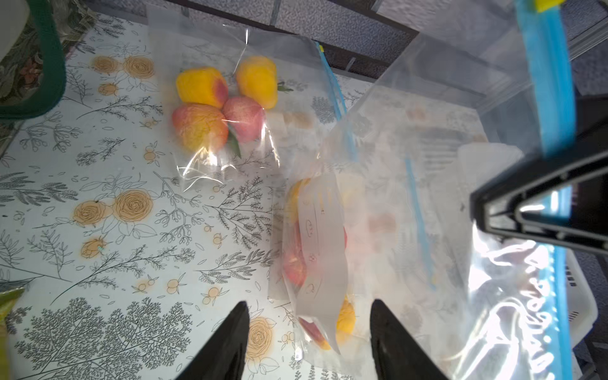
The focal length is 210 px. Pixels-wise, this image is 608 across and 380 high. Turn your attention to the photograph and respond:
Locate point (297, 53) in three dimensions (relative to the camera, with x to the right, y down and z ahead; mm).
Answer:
(-19, -259, 438)

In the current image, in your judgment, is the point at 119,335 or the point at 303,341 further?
the point at 303,341

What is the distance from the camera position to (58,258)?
0.747ft

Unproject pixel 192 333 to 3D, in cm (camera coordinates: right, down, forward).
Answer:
(-13.5, 16.0, 25.1)

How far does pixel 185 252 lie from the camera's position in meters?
0.273

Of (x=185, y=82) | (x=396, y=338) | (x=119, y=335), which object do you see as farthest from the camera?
(x=185, y=82)

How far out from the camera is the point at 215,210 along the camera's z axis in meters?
0.303

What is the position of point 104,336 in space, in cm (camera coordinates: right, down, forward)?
(-21.3, 14.5, 22.3)

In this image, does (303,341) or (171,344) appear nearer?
(171,344)

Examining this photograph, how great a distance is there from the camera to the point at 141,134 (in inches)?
11.63

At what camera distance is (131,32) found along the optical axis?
1.098 feet

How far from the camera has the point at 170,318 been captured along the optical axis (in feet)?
0.814

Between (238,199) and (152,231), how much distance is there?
111mm

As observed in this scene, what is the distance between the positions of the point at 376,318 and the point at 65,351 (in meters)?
0.311

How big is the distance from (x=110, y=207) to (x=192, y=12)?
338 millimetres

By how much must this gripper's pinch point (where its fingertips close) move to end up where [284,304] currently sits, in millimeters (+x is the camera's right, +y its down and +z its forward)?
(-32, 101, 204)

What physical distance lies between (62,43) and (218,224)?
301 millimetres

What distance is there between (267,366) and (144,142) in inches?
12.68

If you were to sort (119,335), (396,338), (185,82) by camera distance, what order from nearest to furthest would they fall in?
(396,338)
(119,335)
(185,82)

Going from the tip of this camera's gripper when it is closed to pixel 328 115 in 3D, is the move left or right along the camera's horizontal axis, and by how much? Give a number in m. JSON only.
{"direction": "right", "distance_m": 0.044}

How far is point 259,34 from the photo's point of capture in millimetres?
422

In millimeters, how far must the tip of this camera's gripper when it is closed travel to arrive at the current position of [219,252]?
229

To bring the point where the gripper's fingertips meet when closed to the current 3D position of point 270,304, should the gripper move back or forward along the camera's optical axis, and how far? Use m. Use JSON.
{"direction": "forward", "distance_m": 0.197}

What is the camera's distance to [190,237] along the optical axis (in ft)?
0.921

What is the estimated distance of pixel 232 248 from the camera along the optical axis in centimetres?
29.6

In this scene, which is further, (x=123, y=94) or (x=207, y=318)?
(x=123, y=94)

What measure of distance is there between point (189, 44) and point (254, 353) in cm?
45.9
